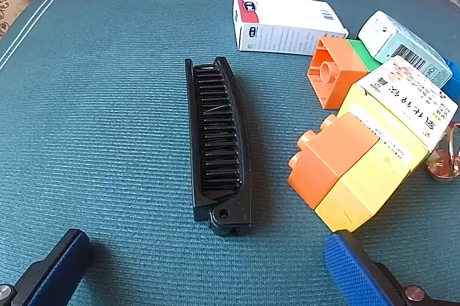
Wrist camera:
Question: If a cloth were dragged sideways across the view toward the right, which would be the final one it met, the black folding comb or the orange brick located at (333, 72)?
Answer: the orange brick

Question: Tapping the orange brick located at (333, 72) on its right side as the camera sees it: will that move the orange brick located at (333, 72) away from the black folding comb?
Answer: no

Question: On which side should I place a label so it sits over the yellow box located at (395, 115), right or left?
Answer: right

